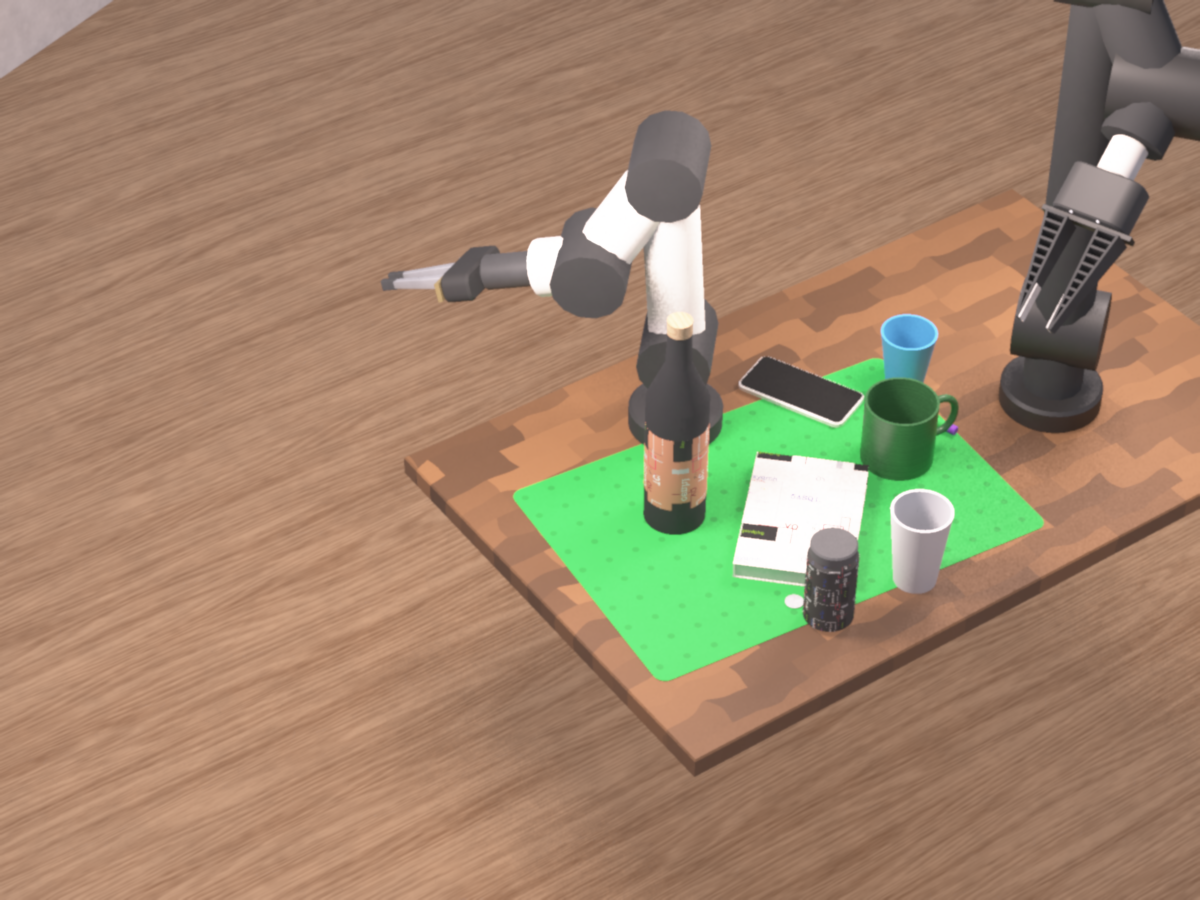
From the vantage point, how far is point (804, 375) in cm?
343.2

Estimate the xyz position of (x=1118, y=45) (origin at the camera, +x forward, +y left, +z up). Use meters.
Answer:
(2.932, -0.568, 0.443)

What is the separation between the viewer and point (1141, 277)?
15.507ft

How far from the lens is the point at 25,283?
4.703m

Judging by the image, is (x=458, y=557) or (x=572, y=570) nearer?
(x=572, y=570)

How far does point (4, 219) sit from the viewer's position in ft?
15.887

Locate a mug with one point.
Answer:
(902, 427)

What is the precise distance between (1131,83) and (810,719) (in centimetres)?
130.9

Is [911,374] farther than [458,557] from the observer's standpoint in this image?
No

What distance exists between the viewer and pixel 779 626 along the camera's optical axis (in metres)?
3.106

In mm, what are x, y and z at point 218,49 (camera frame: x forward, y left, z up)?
(5261, 750, 787)

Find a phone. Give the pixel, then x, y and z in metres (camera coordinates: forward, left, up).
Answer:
[801,391], at (3.409, -0.257, 0.074)

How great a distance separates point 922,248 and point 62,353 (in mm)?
1635

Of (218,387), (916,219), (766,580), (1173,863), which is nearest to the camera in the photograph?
(766,580)

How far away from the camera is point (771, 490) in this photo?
3.247 meters

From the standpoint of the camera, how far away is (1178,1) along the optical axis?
5.405m

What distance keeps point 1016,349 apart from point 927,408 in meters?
0.133

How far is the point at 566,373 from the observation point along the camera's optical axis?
14.841ft

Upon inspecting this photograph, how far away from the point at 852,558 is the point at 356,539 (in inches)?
53.74
